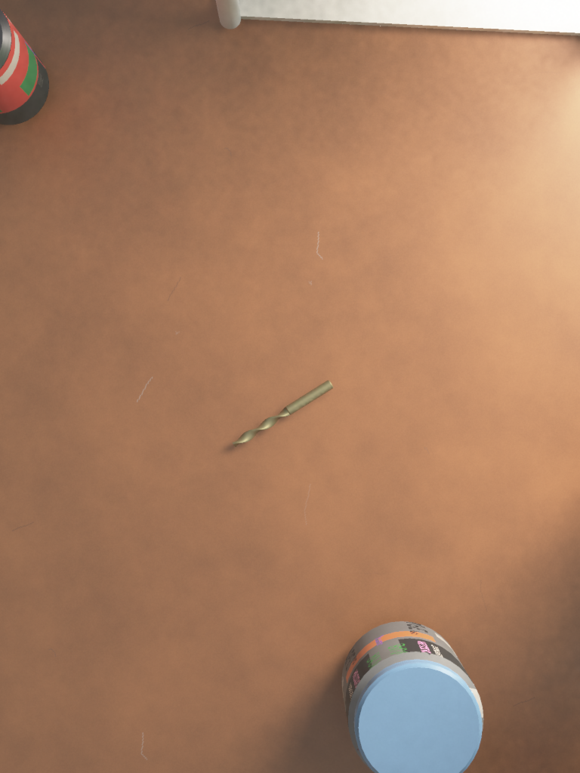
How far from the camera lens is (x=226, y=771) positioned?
3.066 ft

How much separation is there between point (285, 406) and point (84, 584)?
17.9cm

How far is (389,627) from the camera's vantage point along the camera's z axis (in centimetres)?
91.1

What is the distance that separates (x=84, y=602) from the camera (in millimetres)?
934

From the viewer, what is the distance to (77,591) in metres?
0.934

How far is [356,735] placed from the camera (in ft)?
2.644

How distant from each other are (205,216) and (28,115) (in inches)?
5.20

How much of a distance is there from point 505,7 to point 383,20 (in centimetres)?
8.1

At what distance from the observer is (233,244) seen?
0.933 metres

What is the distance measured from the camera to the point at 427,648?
0.838 m

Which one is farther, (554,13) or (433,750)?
(554,13)

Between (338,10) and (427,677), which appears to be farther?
(338,10)

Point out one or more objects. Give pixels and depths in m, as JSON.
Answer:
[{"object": "jar", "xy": [410, 702], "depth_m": 0.805}]

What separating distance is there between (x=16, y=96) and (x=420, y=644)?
0.416 m

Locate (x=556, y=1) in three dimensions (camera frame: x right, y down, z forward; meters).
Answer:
(0.175, -0.254, 0.925)

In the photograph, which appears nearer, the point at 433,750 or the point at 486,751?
the point at 433,750

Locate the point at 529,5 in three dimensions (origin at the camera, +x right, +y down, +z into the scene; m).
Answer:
(0.158, -0.251, 0.925)

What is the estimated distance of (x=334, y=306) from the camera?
93.3 cm
